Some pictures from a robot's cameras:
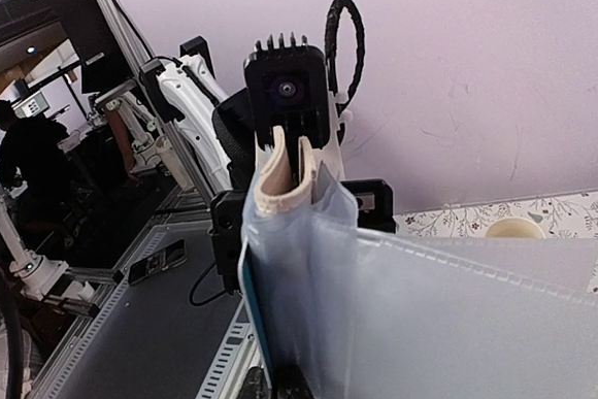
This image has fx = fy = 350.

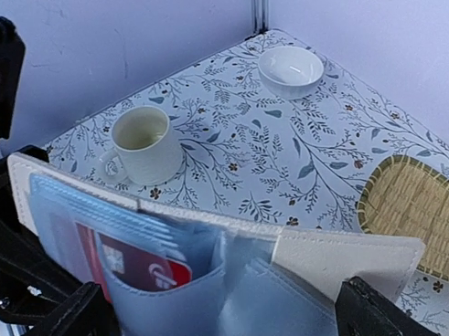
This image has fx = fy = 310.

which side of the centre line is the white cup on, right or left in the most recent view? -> left
